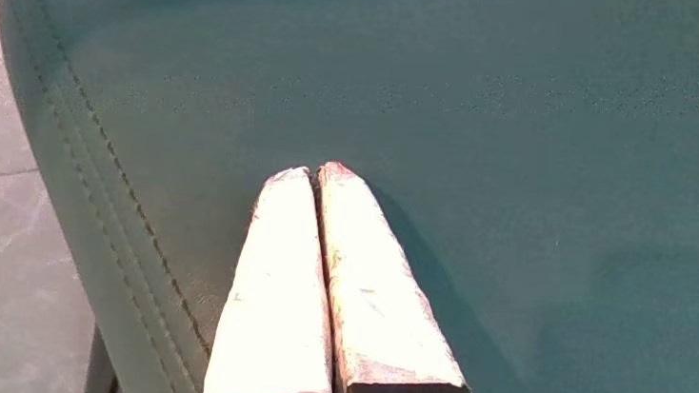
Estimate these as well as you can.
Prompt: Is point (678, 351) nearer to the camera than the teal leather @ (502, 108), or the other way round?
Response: point (678, 351)

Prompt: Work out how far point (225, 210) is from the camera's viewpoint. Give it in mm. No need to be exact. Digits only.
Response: 153

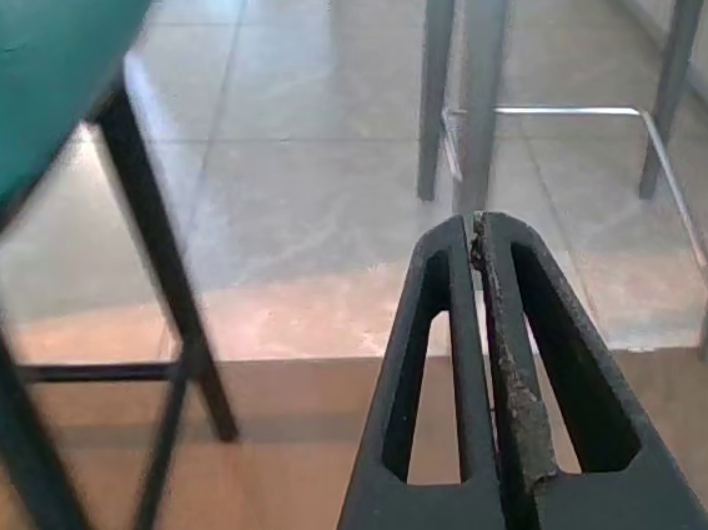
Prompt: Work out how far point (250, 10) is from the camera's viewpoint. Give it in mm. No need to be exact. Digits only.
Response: 2109

